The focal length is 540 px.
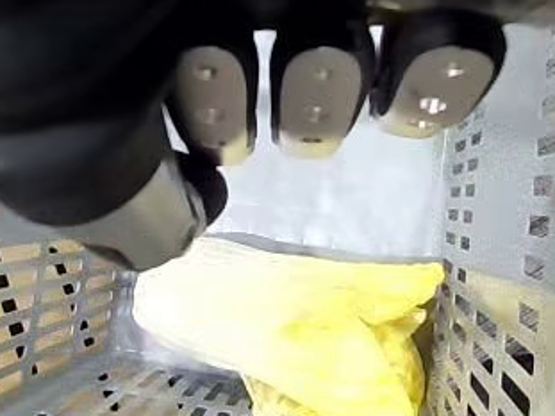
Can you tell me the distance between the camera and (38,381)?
31.1 centimetres

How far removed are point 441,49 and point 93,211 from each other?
0.058 m

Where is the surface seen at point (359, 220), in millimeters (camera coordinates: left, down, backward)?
(-57, 8, -391)

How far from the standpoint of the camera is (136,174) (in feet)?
0.257

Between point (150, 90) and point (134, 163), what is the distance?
0.012 metres

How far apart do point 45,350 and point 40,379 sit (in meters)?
0.016

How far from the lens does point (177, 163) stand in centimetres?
9.8

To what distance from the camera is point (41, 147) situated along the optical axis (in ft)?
0.210

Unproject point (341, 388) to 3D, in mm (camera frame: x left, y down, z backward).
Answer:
(-38, 108, -340)

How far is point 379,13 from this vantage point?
0.276ft

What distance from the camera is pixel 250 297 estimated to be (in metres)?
0.369

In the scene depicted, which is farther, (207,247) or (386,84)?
(207,247)

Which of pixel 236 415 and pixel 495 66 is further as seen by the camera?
pixel 236 415

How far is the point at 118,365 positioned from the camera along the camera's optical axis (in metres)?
0.364

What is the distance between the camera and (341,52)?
0.273 feet

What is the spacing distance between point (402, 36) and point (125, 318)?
35.9 centimetres
